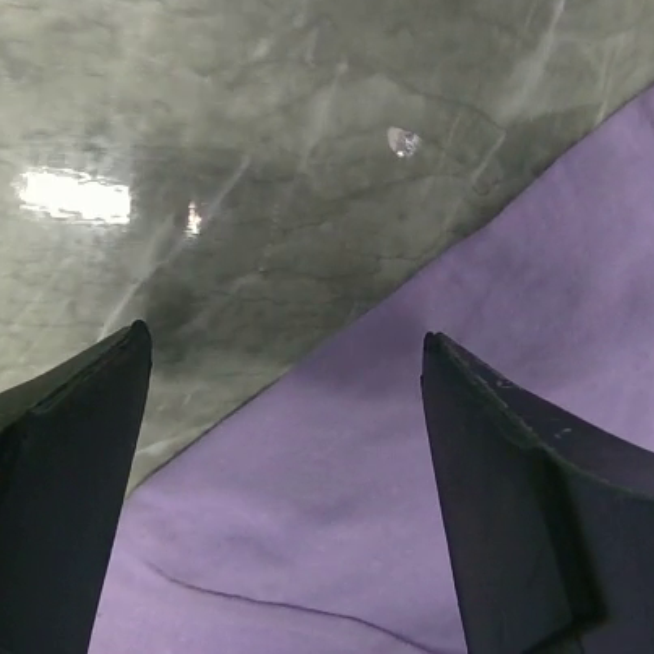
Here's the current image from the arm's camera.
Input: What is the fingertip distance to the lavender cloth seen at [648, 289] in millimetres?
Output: 89
